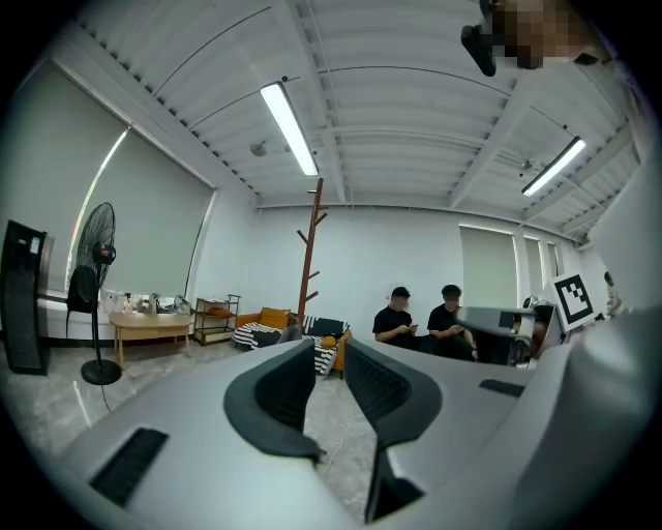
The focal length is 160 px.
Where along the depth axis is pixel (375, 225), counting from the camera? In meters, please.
about 2.61 m
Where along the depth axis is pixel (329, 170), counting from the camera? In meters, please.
about 2.15 m
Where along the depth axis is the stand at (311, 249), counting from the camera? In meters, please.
about 0.78 m
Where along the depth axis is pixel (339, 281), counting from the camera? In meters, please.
about 2.53 m
